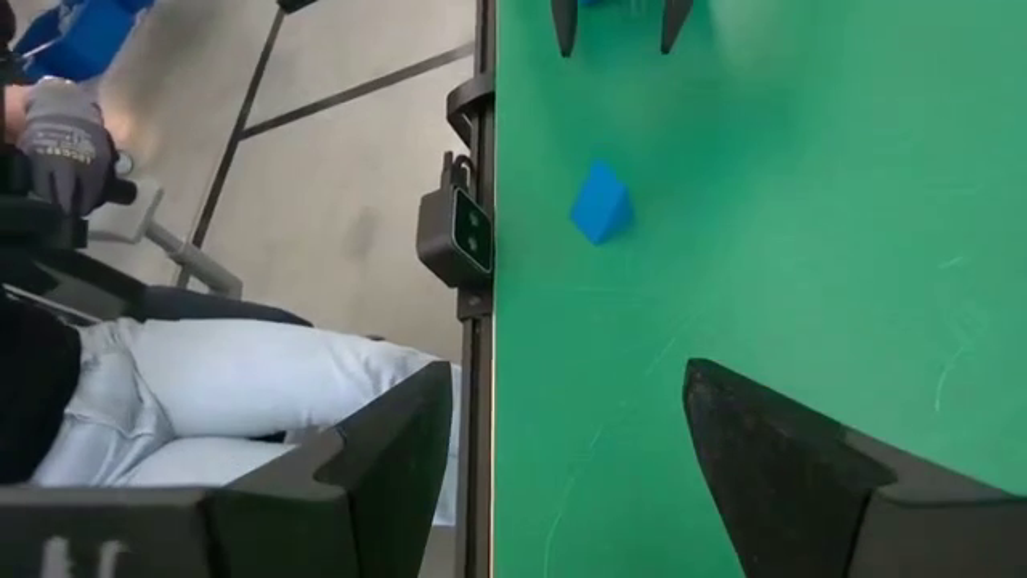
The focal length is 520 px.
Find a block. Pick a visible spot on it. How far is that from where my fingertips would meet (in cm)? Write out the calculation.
Where the fingertips would meet: at (565, 381), depth ~ 10.9 cm
Block: at (599, 203), depth ~ 30.4 cm
Ahead = object depth - fingertip depth = 30.4 - 10.9 = 19.5 cm
Right of the fingertips ~ 3.9 cm
Down from the fingertips ~ -7.1 cm
Distance = sqrt(ahead**2 + right**2 + down**2) = sqrt(19.5**2 + 3.9**2 + (-7.1)**2) = 21.1 cm
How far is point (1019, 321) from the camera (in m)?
0.213
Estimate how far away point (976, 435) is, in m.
0.202
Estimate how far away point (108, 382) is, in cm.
61.8
